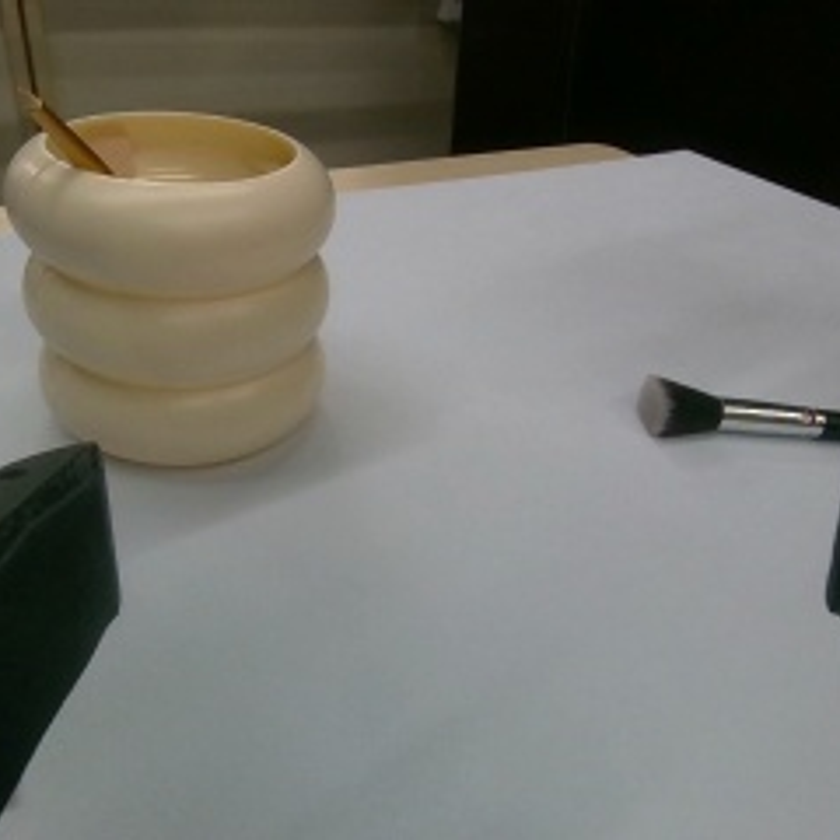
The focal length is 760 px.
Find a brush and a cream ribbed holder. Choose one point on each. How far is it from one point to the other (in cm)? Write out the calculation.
Brush: at (680, 411), depth ≈ 30.6 cm
Cream ribbed holder: at (176, 278), depth ≈ 21.8 cm
Gap in the image plane ≈ 18.2 cm
Depth gap = 30.6 − 21.8 = 8.8 cm
Distance = √(gap in the image plane² + depth gap²) = √(18.2² + 8.8²) = 20.2 cm
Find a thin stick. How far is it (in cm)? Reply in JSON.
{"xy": [78, 152], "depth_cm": 21.3}
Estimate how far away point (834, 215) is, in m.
0.577
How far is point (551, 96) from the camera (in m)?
1.509
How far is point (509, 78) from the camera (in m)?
1.459
